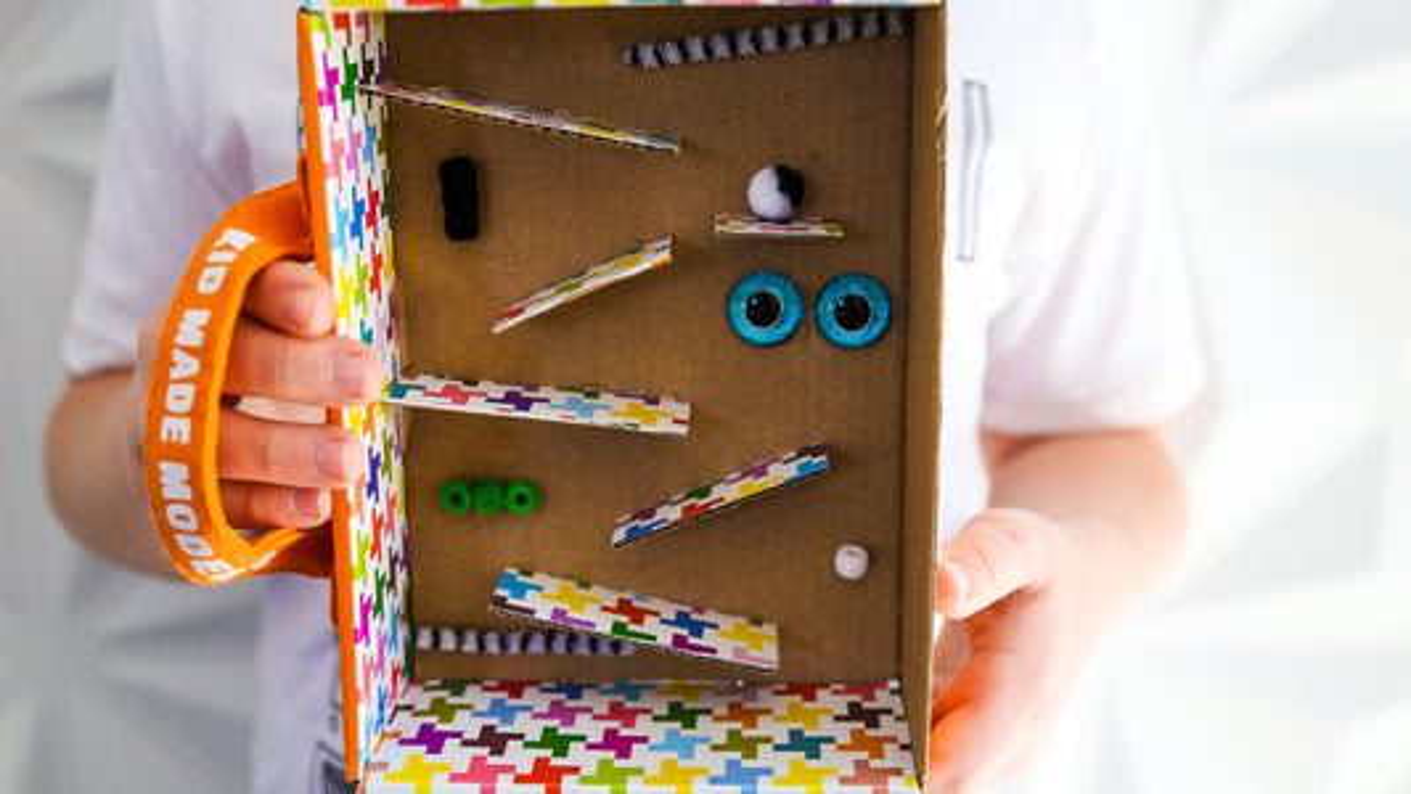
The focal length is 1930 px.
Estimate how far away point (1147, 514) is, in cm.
79.9
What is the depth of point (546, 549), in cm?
65.2
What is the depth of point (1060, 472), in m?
0.819
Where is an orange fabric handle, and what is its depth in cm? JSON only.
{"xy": [202, 387], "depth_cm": 55.7}
